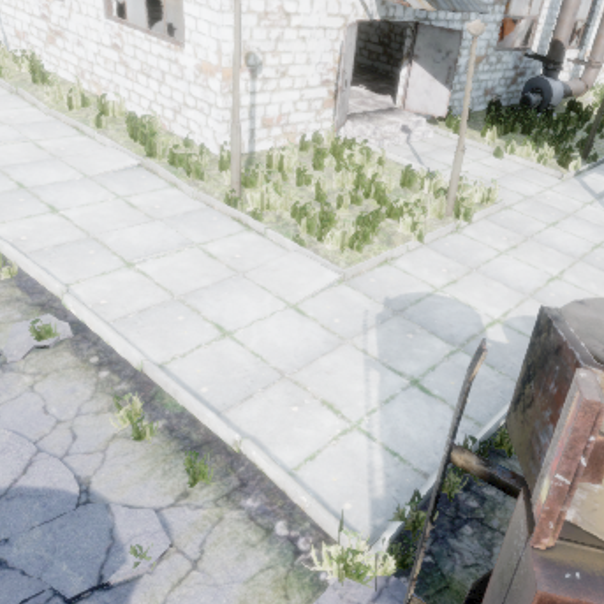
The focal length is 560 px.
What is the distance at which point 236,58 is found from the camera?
29.0 ft

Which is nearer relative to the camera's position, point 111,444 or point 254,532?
point 254,532

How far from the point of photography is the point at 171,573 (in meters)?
4.35

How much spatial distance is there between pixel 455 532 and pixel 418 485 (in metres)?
0.56

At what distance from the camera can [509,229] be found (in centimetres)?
1016

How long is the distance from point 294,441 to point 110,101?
10303 mm

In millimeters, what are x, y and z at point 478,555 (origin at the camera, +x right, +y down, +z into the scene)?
(1477, 2117, 4489)

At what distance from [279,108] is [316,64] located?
1.31 meters

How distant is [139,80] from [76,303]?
25.6 ft

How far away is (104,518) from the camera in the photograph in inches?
184

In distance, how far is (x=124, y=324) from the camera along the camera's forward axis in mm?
6898

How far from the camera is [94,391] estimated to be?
5.94 m

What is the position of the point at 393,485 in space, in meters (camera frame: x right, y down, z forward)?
(0.86, 1.68, 5.08)

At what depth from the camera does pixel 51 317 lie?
6.83 m

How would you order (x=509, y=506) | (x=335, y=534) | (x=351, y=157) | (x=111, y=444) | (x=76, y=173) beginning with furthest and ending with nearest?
1. (x=351, y=157)
2. (x=76, y=173)
3. (x=111, y=444)
4. (x=509, y=506)
5. (x=335, y=534)

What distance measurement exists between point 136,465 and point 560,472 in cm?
410

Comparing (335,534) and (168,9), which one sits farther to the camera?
(168,9)

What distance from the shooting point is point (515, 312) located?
7714 mm

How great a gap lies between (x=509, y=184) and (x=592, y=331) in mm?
10790

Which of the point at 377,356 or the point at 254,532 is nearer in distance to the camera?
the point at 254,532

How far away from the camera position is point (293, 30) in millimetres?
11615

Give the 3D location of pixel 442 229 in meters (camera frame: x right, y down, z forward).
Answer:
(2.48, -1.26, 9.54)

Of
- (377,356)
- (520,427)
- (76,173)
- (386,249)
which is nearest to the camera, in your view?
(520,427)
